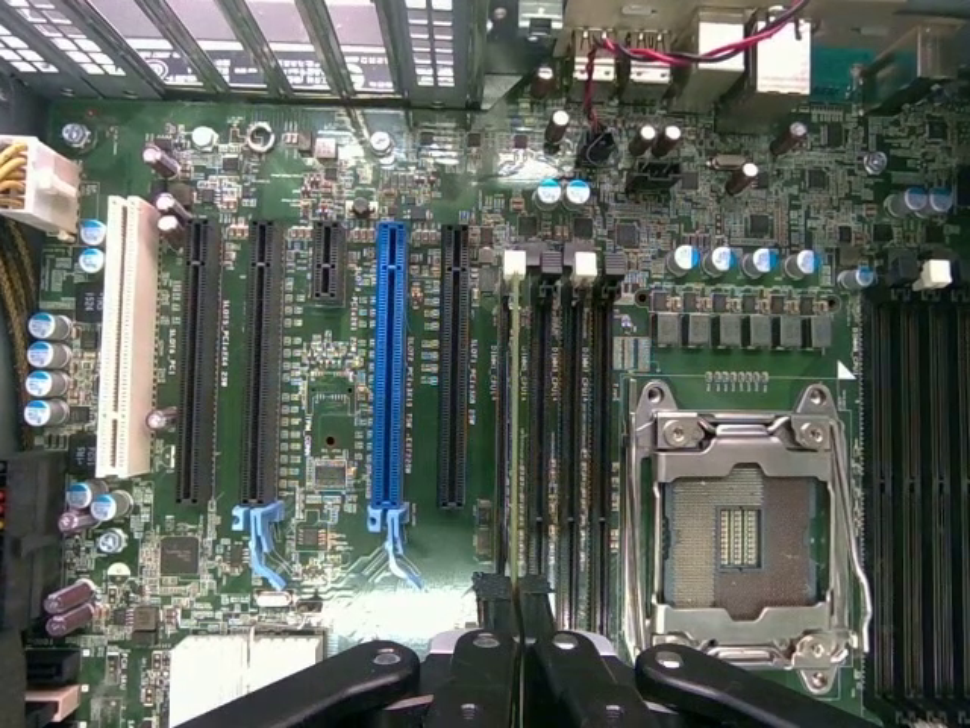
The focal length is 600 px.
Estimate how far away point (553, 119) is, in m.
0.19
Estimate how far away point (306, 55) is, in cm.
17.5
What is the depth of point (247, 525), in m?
0.18
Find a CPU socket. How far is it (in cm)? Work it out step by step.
Pixel: (741, 533)
Edges: (623, 534), (856, 539)
Apparent size = √((856 - 623)² + (539 - 534)²) = 233 px
True size ≈ 7.8 cm
Distance = focal length × true size / apparent size = 600 × 7.8 / 233 = 20.1 cm
